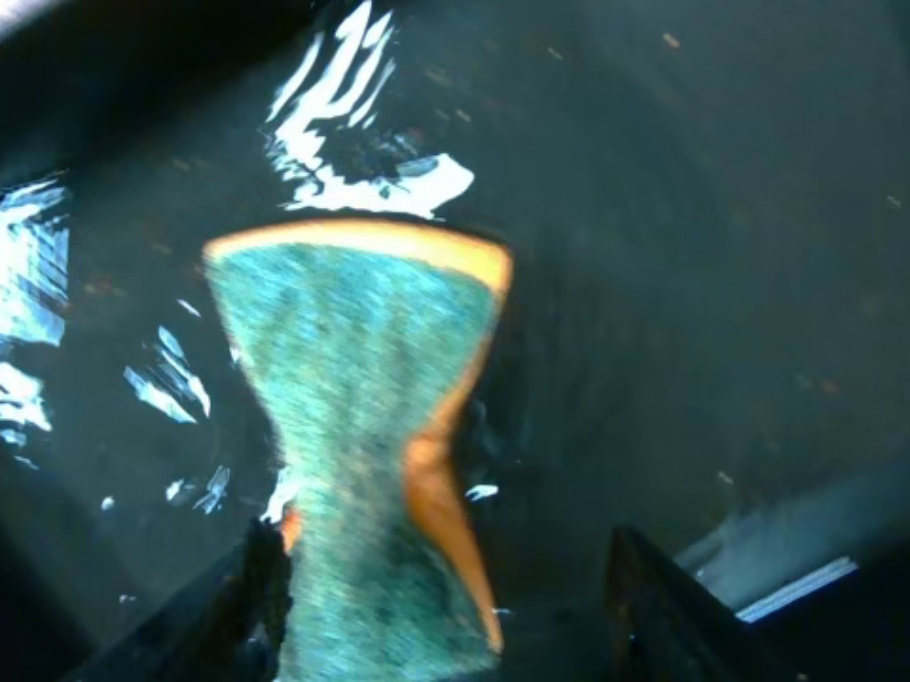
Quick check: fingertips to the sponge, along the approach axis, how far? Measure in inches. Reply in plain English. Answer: 1.3 inches or so.
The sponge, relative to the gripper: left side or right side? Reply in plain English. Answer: Left.
